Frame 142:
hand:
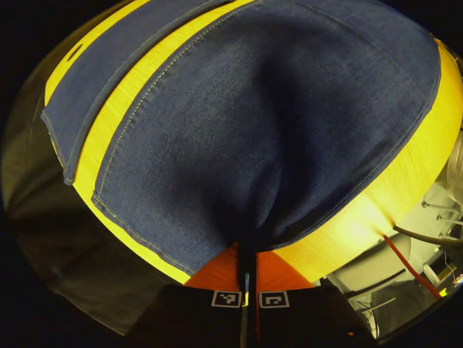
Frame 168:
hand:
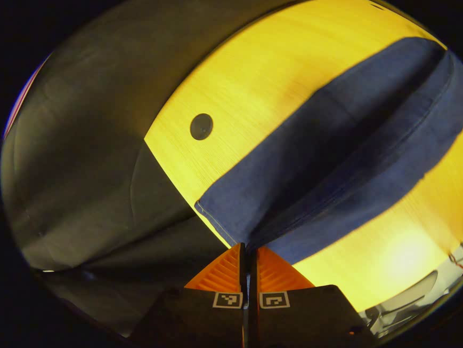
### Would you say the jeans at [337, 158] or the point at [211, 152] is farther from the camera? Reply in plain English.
Probably the point at [211, 152].

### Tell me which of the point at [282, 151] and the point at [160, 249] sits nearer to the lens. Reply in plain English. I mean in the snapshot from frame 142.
That would be the point at [282, 151].

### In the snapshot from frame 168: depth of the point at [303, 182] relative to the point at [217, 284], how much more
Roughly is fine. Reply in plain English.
Roughly 0.08m.

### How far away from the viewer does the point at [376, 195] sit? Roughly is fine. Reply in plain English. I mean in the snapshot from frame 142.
I'd estimate 0.10m.

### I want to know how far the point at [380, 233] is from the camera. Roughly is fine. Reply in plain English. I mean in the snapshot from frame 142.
It's about 0.10m away.

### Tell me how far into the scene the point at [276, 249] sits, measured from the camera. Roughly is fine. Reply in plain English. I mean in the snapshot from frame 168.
About 0.18m.

